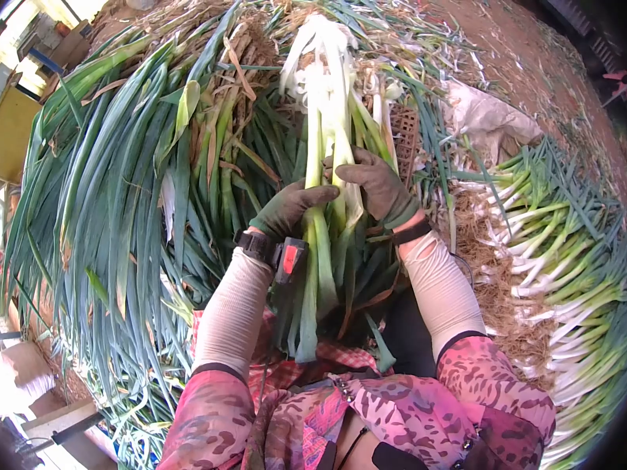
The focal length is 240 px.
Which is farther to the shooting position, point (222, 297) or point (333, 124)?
point (333, 124)

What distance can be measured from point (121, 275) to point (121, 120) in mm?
281

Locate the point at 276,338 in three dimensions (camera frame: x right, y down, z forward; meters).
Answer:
(-0.062, 0.177, 0.379)

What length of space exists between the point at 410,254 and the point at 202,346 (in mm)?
322

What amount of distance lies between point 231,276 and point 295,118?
500 millimetres

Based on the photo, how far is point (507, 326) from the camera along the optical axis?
50.6 centimetres

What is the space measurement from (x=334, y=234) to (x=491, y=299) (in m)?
0.637

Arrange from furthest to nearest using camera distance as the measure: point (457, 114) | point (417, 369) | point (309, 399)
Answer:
1. point (457, 114)
2. point (417, 369)
3. point (309, 399)

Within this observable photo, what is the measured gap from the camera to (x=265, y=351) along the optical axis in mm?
360

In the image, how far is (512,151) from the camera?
889mm

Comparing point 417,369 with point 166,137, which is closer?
point 166,137

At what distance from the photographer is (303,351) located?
0.353 metres

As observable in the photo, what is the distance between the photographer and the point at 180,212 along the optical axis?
1.374 ft

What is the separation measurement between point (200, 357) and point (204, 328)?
0.143ft

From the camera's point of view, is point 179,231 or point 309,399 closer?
point 309,399

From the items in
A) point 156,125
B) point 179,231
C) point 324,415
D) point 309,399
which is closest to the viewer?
point 324,415

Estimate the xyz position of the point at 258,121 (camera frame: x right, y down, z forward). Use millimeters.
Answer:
(-142, -294, 562)

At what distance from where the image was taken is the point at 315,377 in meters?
0.407

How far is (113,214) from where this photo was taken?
0.930 ft

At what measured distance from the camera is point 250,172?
1.799 ft

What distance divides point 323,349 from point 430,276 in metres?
0.230

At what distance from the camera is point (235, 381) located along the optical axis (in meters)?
0.231

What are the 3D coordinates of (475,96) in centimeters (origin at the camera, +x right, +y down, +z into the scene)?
(76.8, -63.0, 79.2)
